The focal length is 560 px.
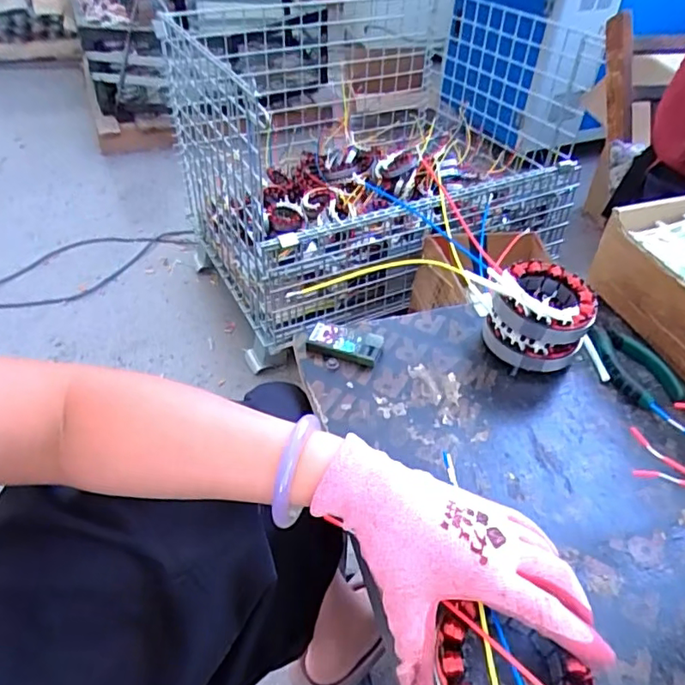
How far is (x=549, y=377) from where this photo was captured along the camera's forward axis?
507mm

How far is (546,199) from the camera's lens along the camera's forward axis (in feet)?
4.168

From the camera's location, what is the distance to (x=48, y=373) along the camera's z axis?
1.145 feet

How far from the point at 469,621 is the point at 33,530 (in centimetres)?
27.8

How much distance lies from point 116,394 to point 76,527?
0.092 m

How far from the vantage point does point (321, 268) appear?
3.658 feet

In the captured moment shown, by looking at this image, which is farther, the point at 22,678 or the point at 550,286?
the point at 550,286

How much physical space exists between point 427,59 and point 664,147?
0.873 metres

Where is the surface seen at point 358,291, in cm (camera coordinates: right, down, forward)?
(3.4, -10.9, 118.5)

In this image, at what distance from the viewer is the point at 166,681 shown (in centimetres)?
36.2

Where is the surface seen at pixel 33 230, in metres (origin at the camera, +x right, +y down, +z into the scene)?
(-0.973, -0.352, 1.754)

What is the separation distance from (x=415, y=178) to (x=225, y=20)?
1101 millimetres

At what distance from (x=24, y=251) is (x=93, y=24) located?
101.7cm

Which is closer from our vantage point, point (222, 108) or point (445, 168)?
point (222, 108)

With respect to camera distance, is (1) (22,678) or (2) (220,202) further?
(2) (220,202)

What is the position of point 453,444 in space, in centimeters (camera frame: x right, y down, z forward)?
(9.0, 8.2, 45.0)

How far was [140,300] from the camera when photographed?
1.520 meters

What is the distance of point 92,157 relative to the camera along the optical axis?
219.4 cm

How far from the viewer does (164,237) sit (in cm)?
168.2

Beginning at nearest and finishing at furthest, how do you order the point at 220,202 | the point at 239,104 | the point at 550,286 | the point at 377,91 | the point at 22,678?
the point at 22,678 < the point at 550,286 < the point at 239,104 < the point at 220,202 < the point at 377,91

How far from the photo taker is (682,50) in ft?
3.482

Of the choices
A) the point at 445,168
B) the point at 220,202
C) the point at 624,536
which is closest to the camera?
the point at 624,536

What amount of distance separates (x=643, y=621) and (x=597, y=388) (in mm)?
203
